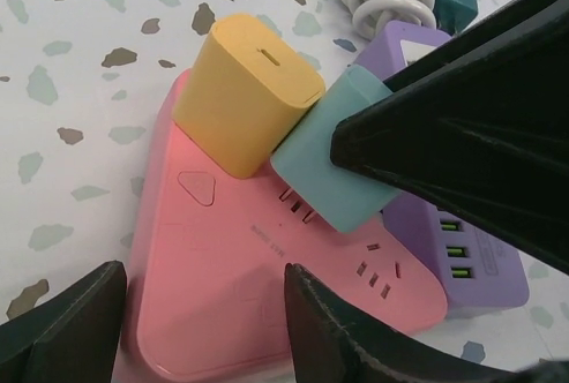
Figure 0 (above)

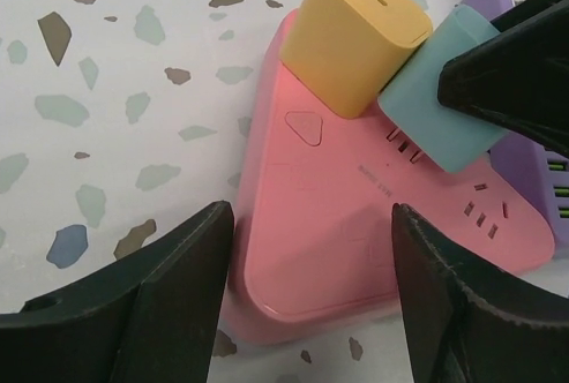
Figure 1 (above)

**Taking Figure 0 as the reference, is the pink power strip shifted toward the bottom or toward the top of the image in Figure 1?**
toward the top

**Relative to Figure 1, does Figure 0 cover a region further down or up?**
up

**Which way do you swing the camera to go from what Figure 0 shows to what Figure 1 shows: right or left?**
left

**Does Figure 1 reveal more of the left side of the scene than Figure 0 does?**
yes

